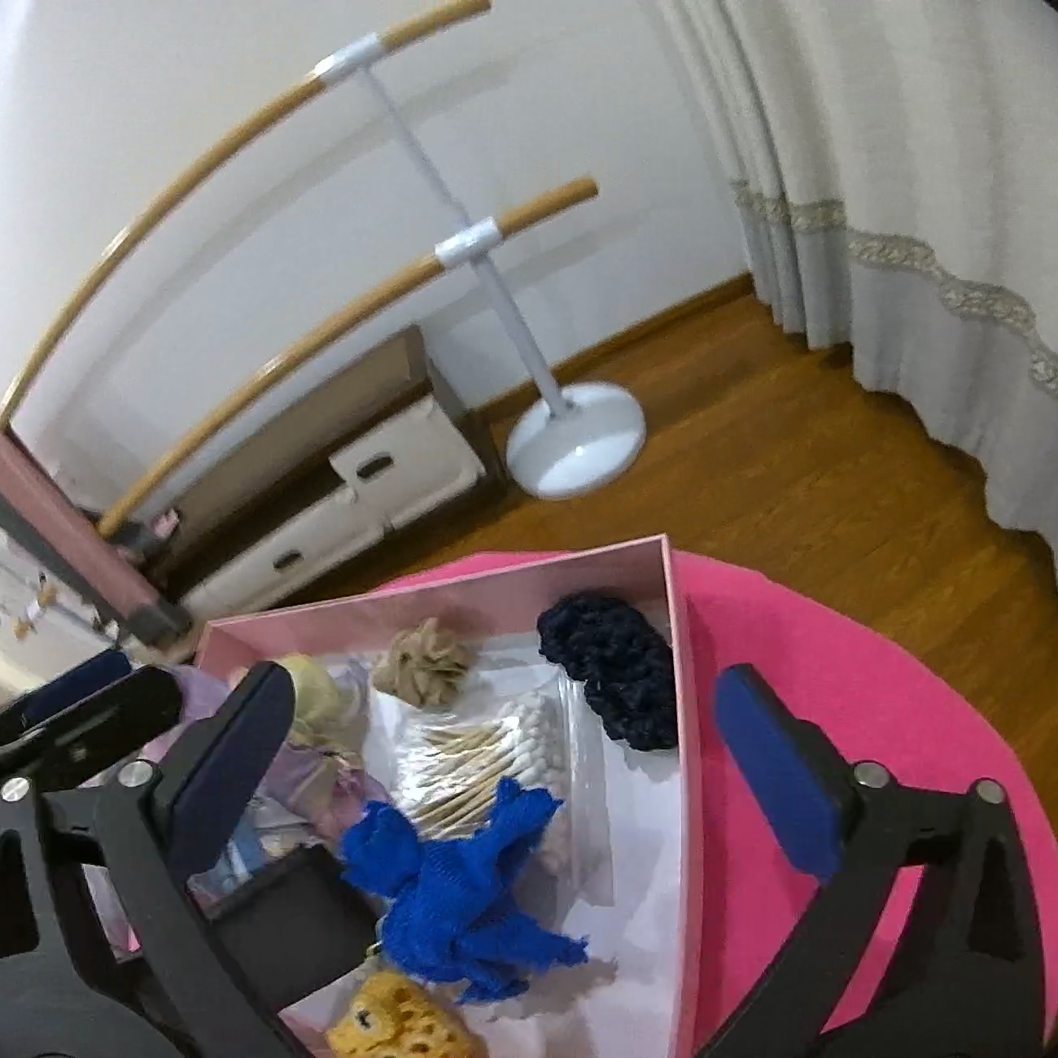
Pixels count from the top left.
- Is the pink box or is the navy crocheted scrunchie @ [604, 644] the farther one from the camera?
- The pink box.
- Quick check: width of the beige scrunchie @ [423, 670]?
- Roughly 39mm.
